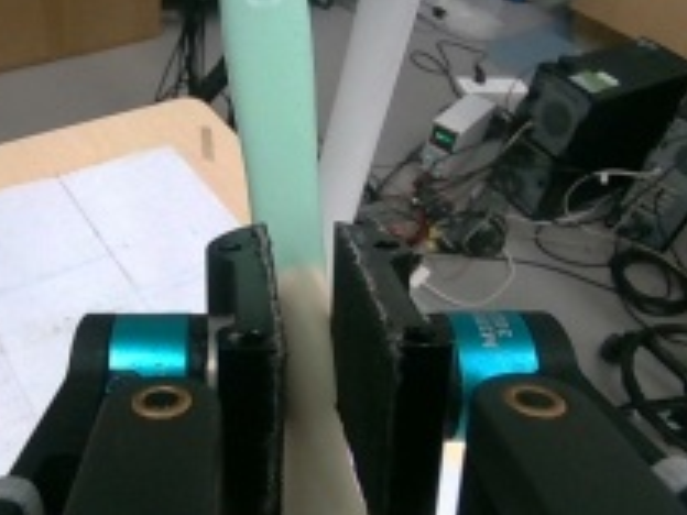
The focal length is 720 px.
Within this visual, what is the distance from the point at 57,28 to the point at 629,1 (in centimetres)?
179.8

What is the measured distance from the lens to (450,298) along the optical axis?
1669 mm

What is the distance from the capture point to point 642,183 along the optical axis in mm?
1779

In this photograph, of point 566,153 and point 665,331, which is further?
point 566,153

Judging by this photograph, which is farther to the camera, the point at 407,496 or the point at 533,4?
the point at 533,4

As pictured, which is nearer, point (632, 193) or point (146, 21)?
point (632, 193)

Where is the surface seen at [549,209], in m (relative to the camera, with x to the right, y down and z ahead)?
(0.493, -0.117, 1.860)

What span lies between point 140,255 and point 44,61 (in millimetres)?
1684

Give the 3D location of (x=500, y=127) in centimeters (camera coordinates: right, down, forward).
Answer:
(39.5, -33.8, 195.0)

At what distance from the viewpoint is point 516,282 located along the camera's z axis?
175.4 centimetres

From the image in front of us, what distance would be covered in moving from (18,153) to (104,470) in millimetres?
774

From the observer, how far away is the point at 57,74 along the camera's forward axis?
2035 millimetres

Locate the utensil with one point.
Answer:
[265, 80]

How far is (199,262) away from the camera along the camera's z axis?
661 mm

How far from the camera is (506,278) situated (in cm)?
175.4

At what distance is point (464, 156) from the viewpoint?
1.933 meters

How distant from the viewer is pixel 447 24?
102.58 inches

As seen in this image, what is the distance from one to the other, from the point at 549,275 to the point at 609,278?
0.147 metres
